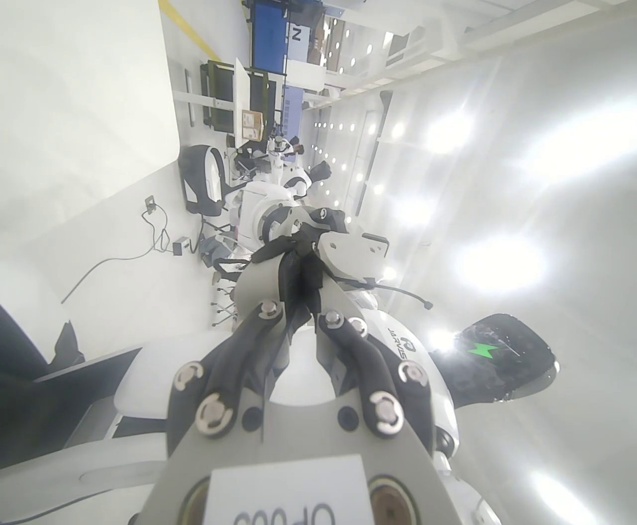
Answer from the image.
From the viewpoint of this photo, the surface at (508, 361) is 48 centimetres away.
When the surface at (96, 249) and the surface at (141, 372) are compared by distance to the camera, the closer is the surface at (141, 372).
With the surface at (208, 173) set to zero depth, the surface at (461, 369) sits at -167 centimetres.
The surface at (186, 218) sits 237 centimetres from the camera.
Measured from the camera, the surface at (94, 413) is 56 centimetres away.
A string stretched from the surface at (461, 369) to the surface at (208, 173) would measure 239 centimetres.
